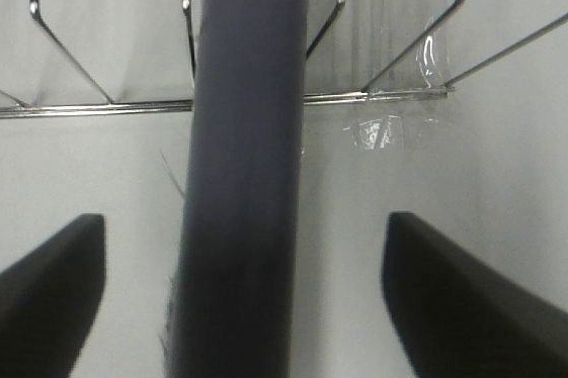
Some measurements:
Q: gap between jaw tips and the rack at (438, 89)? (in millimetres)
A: 150 millimeters
